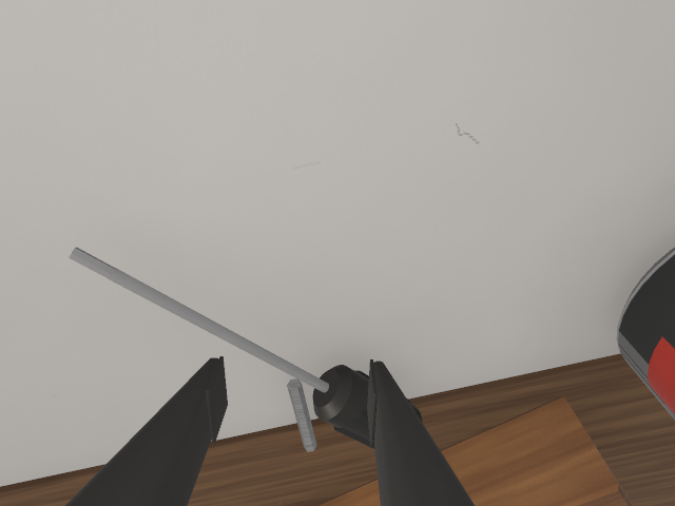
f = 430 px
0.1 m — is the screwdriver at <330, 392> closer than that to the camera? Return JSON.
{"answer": false}
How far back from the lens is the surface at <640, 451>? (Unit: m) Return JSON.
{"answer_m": 0.203}
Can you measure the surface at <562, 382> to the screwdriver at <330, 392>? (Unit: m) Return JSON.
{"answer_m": 0.094}
